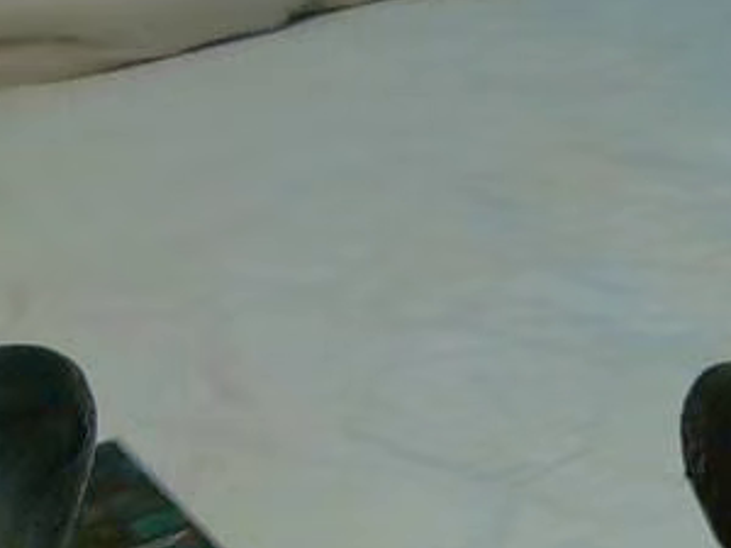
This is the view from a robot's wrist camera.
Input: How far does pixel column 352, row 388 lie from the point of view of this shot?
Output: about 20 inches
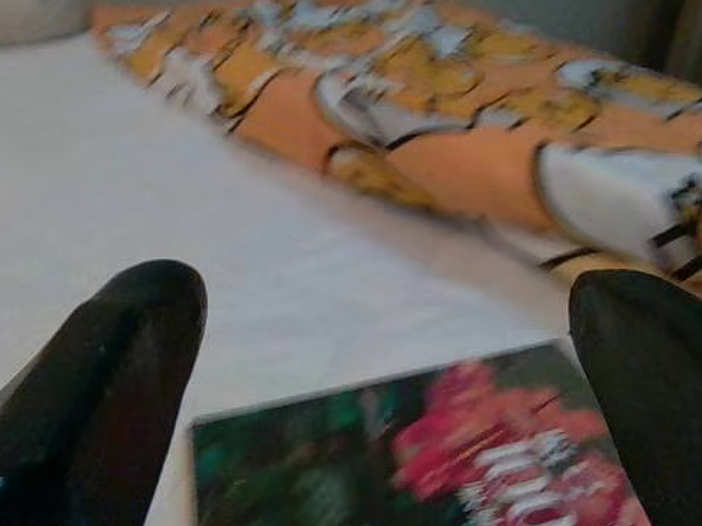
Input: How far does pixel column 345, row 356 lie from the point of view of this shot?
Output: about 13 inches
